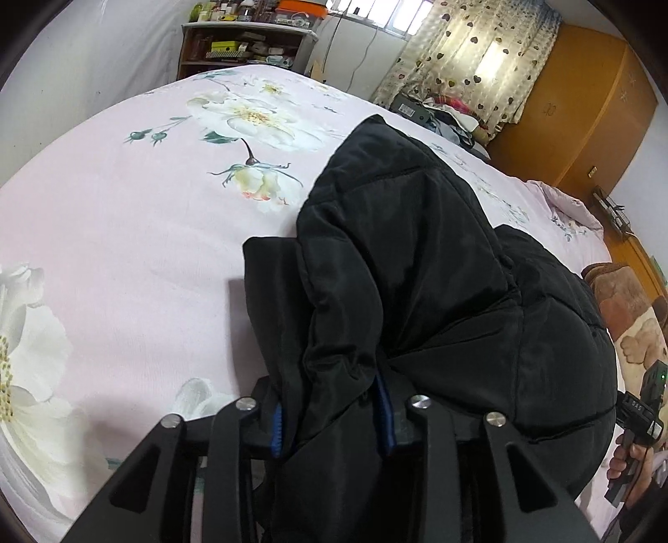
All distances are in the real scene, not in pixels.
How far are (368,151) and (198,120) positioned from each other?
24.2 centimetres

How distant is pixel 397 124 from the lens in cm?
64.0

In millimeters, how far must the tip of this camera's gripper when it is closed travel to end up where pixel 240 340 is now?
50

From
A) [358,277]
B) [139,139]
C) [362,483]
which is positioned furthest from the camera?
[139,139]

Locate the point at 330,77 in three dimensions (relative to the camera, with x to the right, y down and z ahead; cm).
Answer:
(0.9, -139.8, 128.4)

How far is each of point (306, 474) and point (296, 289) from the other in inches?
2.87

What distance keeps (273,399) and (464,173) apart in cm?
70.2

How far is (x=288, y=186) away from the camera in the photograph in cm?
22.9

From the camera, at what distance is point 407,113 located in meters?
1.210

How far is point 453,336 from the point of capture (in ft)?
0.364

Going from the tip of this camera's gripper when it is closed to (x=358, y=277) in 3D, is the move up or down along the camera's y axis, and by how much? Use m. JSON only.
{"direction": "up", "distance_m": 0.039}

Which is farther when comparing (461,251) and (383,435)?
(461,251)

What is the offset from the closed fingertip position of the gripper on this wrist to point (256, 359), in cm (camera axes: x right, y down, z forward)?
(-4.0, 0.4, 0.3)

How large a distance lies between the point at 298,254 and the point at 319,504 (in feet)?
0.315

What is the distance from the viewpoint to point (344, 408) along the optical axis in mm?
85

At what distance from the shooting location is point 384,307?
11.0 cm

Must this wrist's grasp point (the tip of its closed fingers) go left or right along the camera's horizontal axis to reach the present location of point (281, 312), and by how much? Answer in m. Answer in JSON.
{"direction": "left", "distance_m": 0.019}

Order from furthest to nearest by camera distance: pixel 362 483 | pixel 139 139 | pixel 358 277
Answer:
pixel 139 139, pixel 358 277, pixel 362 483

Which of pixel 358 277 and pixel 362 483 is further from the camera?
pixel 358 277

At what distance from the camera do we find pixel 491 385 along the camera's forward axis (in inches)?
3.71

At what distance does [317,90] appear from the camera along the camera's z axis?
588 millimetres

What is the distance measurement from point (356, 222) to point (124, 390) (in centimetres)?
14.0

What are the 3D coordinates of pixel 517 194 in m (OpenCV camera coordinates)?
(0.763, -0.379, 0.780)

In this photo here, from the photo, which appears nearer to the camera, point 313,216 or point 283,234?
point 313,216

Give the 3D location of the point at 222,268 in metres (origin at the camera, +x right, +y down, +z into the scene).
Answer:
(-0.069, -0.012, 0.155)

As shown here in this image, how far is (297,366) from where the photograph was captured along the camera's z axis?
0.094m

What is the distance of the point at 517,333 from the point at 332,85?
1854 mm
